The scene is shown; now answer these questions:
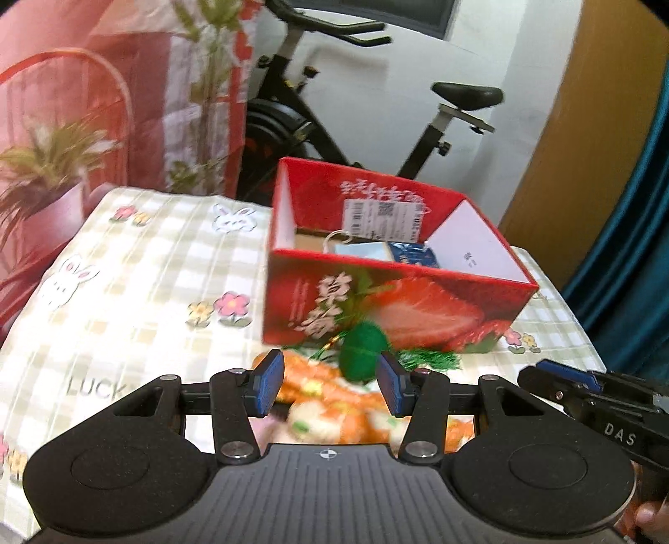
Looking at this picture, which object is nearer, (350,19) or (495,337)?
(495,337)

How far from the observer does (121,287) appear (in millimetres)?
339

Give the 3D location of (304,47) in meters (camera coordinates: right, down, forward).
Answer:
(-0.106, -1.001, 1.044)

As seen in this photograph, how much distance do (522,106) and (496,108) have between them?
0.736ft

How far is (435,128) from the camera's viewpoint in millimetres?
916

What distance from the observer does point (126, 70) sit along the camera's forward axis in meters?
0.384

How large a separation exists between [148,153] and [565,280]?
1208 millimetres

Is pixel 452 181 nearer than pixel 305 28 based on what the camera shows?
No

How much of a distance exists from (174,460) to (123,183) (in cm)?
67.3

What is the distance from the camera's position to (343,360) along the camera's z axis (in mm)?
292

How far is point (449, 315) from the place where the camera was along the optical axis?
12.78 inches

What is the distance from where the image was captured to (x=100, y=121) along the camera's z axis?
1.275ft

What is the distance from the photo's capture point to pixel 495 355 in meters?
0.393

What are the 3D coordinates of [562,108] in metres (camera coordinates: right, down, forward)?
(0.575, -0.435, 0.517)

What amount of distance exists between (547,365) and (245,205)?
53.1cm

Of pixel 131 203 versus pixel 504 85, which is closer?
pixel 131 203

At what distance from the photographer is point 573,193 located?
2.047ft

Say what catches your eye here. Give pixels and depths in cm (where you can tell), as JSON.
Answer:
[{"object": "blue packet", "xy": [414, 255]}, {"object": "orange-and-green plush carrot", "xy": [335, 377], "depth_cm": 28.8}, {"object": "pale pouch", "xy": [362, 252]}]
